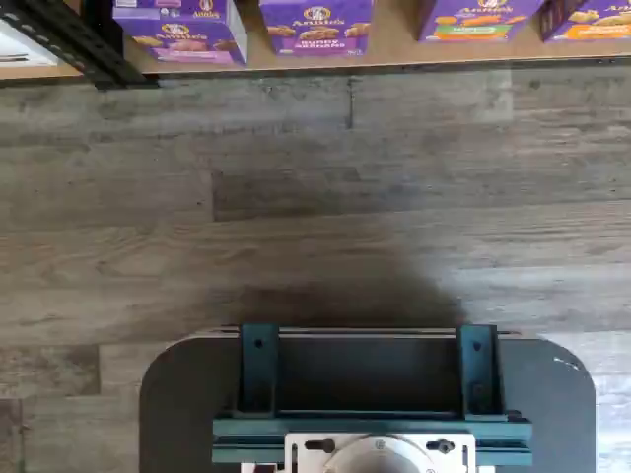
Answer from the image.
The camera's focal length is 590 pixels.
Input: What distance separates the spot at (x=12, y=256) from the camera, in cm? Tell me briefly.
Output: The camera is separated from the spot at (x=12, y=256) by 100.3 centimeters.
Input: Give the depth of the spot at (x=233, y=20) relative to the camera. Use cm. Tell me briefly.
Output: In camera coordinates, the spot at (x=233, y=20) has a depth of 76.9 centimeters.
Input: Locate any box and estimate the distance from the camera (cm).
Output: (x=184, y=33), 76.7 centimeters
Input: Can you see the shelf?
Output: yes
